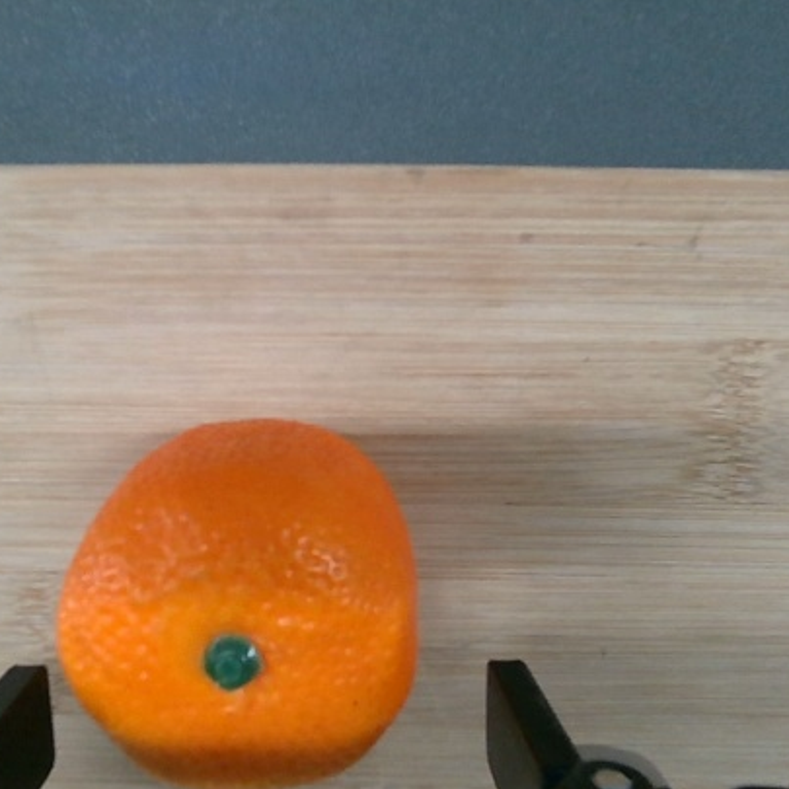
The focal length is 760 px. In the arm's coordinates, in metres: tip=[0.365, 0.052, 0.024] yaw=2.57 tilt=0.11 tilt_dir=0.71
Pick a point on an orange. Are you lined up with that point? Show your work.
Orange: at (240, 626)
Going straight down, the gripper lands at: (272, 712)
Offset right in the picture: about 0.000 m
Offset up in the picture: about 0.039 m
Picture right, in the arm's axes = (cos(yaw), sin(yaw)) = (cos(2.57), sin(2.57)) = (-0.841, 0.541)
Picture up, in the arm's axes = (-sin(yaw), cos(yaw)) = (-0.541, -0.841)
Move = offset right * picture right + offset up * picture up = 0.000 * (-0.841, 0.541) + 0.039 * (-0.541, -0.841) = (-0.021, -0.033) m
New position = tip + move = (0.365, 0.052) + (-0.021, -0.033) = (0.344, 0.019) m
Distance to move = sqrt((-0.021)^2 + (-0.033)^2) = 0.039 m
Lined up (within 0.02 m)? 0.039 >= 0.02, so no
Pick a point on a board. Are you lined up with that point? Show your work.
Board: at (626, 380)
Going straight down, the gripper lands at: (272, 712)
Offset right in the picture: about 0.078 m
Offset up in the picture: about 0.069 m
Picture right, in the arm's axes = (cos(yaw), sin(yaw)) = (cos(2.57), sin(2.57)) = (-0.841, 0.541)
Picture up, in the arm's axes = (-sin(yaw), cos(yaw)) = (-0.541, -0.841)
Move = offset right * picture right + offset up * picture up = 0.078 * (-0.841, 0.541) + 0.069 * (-0.541, -0.841) = (-0.103, -0.016) m
New position = tip + move = (0.365, 0.052) + (-0.103, -0.016) = (0.262, 0.036) m
Distance to move = sqrt((-0.103)^2 + (-0.016)^2) = 0.104 m
Lined up (within 0.02 m)? 0.104 >= 0.02, so no
